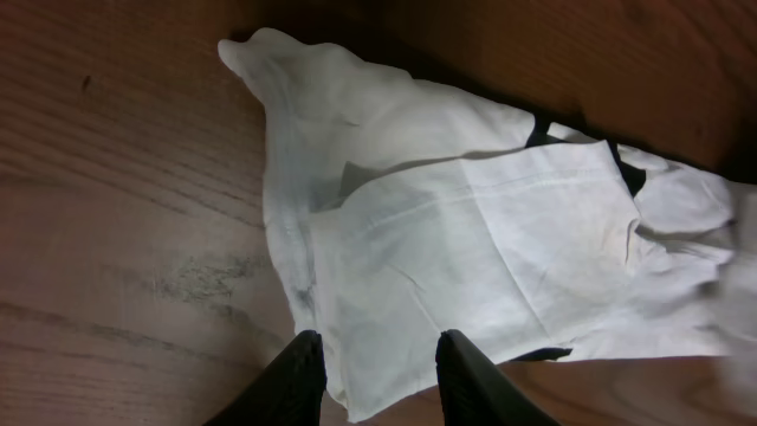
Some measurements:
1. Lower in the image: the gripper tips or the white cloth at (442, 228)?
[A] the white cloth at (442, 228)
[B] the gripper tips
B
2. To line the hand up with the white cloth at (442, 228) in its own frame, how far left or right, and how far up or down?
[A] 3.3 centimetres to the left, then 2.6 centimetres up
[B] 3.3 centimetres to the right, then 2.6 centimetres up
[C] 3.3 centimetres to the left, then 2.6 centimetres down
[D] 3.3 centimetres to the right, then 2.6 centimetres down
D
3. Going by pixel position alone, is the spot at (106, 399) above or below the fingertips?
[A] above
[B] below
B
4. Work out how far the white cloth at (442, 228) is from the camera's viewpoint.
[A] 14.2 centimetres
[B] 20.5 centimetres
B
